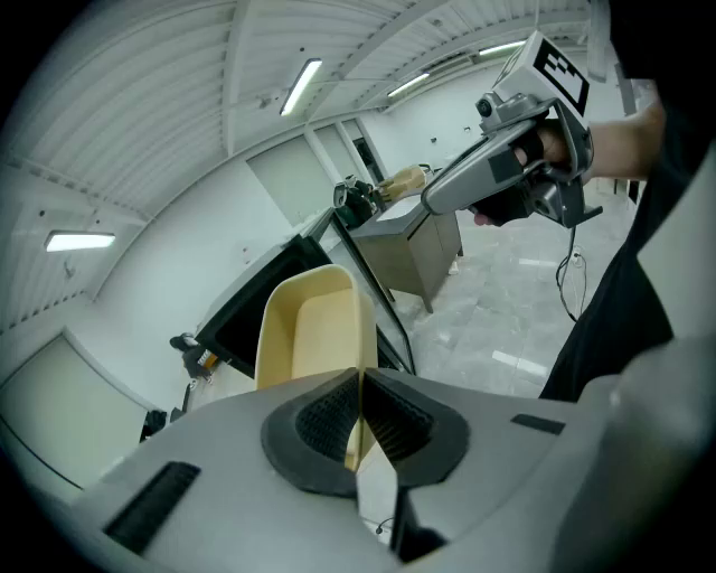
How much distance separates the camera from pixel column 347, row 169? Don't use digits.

fourteen feet

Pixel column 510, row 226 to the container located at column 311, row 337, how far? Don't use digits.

eight feet

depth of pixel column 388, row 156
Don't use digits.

fourteen feet

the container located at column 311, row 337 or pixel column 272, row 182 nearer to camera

the container located at column 311, row 337

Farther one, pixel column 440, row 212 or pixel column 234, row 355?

pixel column 234, row 355

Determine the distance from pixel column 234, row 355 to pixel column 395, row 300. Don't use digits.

five feet

